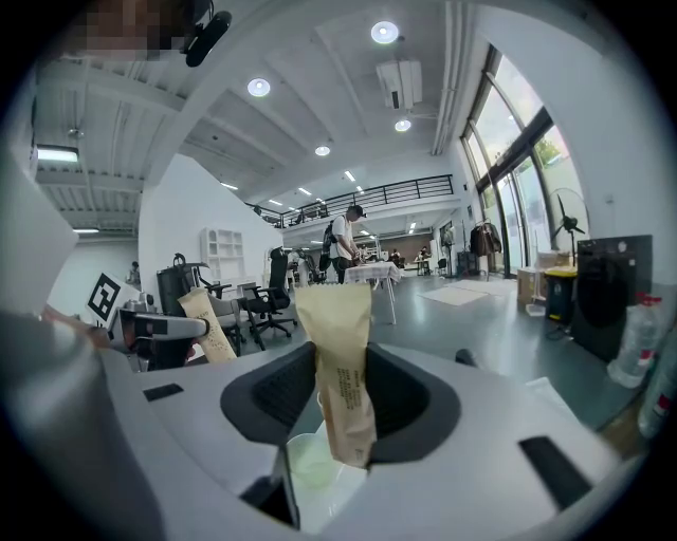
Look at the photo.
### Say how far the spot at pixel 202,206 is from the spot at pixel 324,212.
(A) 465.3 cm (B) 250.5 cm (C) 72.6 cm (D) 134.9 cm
(A) 465.3 cm

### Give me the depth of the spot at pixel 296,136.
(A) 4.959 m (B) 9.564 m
(A) 4.959 m

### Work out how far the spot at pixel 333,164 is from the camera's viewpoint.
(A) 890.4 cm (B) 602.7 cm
(B) 602.7 cm

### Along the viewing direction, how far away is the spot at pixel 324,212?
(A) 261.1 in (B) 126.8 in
(A) 261.1 in

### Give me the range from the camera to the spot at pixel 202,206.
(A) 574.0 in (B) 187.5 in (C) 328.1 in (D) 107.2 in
(D) 107.2 in

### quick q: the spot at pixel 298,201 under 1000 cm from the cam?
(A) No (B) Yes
(B) Yes

